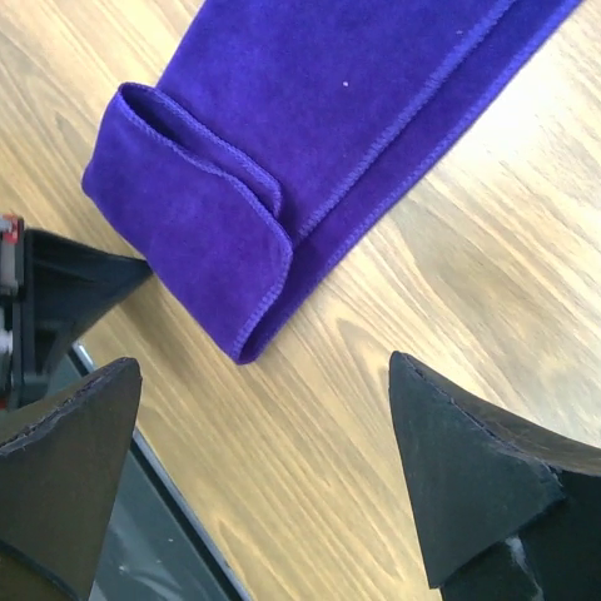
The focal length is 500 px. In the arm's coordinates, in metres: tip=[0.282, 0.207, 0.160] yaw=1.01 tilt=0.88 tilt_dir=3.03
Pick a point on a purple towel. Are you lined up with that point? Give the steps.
Purple towel: at (293, 118)
Going straight down, the gripper lands at: (387, 316)
Offset right in the image ~ -0.049 m
Offset up in the image ~ 0.106 m
Image right, in the arm's axes = (cos(yaw), sin(yaw)) = (cos(1.01), sin(1.01)) = (0.532, 0.847)
Image up, in the arm's axes = (-sin(yaw), cos(yaw)) = (-0.847, 0.532)
Move = offset right * image right + offset up * image up = -0.049 * (0.532, 0.847) + 0.106 * (-0.847, 0.532) = (-0.116, 0.015) m
New position = tip + move = (0.282, 0.207) + (-0.116, 0.015) = (0.166, 0.222) m
Length of the move = sqrt((-0.116)**2 + 0.015**2) = 0.117 m
Lined up (within 0.02 m)? 0.117 >= 0.02, so no
